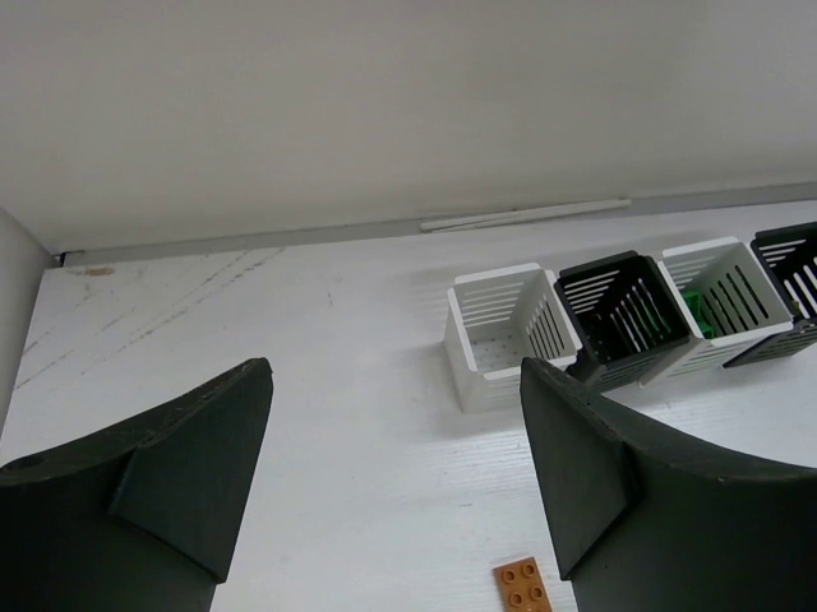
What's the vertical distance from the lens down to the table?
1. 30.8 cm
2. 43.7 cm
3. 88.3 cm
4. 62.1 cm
2
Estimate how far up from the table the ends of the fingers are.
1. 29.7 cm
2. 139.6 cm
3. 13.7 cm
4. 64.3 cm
1
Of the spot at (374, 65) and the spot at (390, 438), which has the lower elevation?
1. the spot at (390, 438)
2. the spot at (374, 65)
1
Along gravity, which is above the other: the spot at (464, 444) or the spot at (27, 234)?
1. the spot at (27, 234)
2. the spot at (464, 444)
1
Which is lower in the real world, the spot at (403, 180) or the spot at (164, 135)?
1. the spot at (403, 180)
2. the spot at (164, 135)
1
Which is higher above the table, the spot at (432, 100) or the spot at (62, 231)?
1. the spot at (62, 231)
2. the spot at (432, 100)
2
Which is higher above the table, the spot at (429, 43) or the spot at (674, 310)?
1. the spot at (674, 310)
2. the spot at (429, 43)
2
